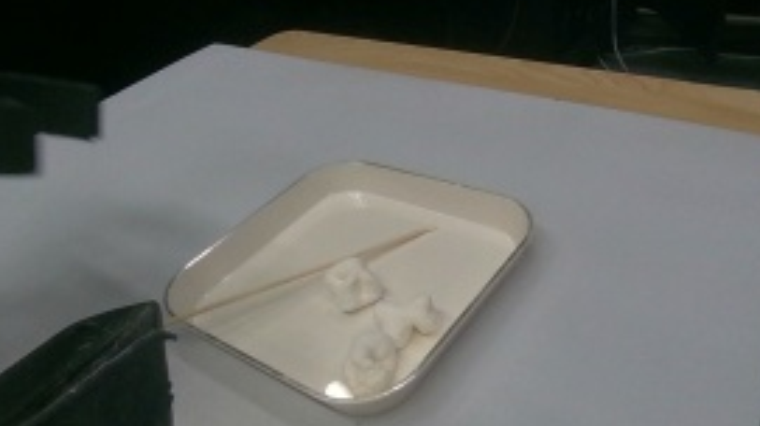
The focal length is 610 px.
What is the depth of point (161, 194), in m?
0.42
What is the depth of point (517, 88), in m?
0.50
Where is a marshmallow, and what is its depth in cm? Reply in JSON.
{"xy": [357, 290], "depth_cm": 30.0}
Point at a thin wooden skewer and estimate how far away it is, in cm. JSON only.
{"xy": [377, 250], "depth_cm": 33.1}
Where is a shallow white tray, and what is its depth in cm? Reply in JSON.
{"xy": [351, 205], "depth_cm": 36.7}
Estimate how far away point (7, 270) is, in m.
0.38
